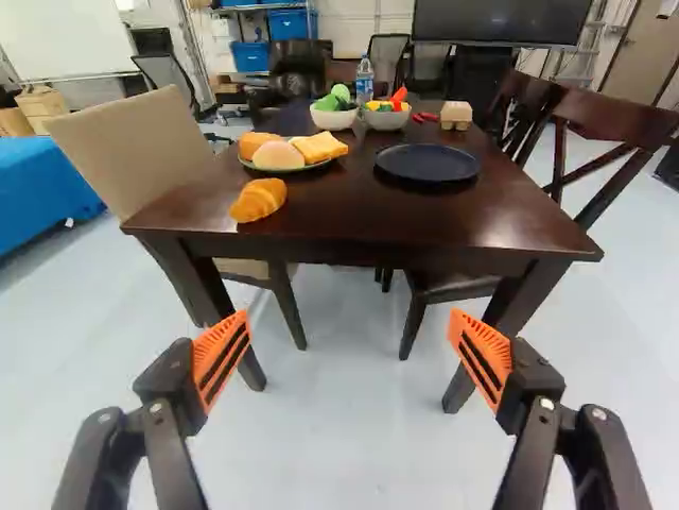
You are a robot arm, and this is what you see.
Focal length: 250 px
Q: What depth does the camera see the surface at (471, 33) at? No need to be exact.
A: approximately 267 cm
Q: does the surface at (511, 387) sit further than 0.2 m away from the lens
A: nope
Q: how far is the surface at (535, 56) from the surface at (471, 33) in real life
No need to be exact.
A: approximately 136 cm
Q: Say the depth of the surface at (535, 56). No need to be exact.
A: approximately 329 cm
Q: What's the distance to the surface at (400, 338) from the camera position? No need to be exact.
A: approximately 107 cm
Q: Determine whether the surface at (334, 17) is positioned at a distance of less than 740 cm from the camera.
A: yep
